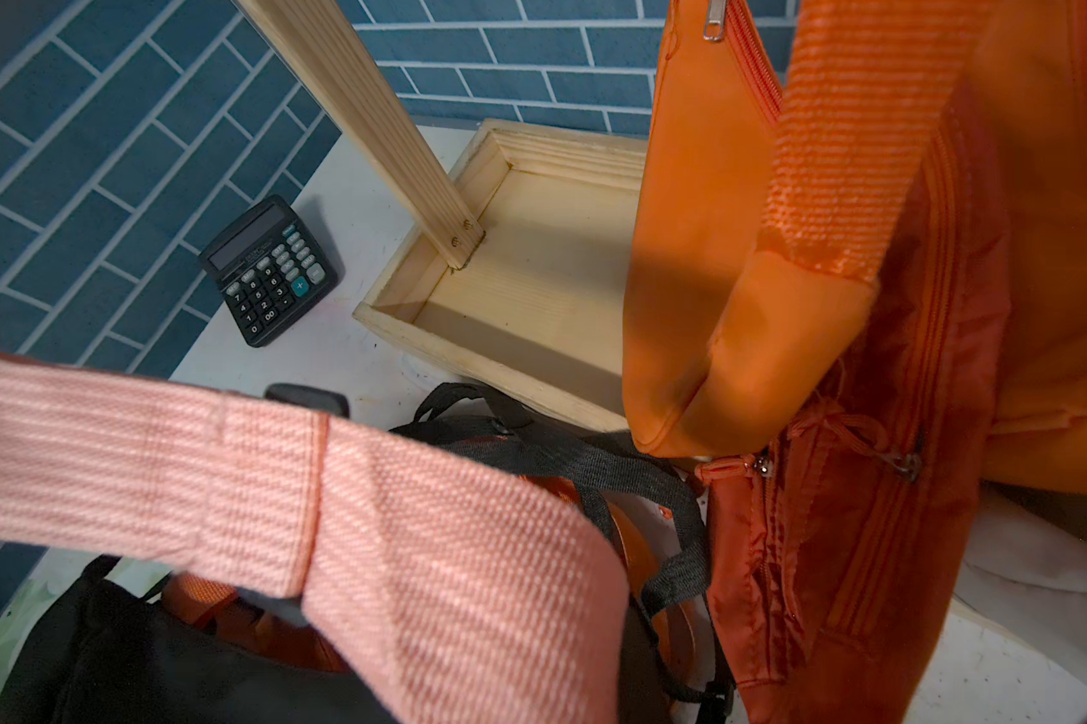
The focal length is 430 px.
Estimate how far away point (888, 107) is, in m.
0.067
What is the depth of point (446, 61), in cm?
50.0
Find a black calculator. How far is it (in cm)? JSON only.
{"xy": [269, 265], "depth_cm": 49.1}
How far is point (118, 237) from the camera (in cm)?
47.7
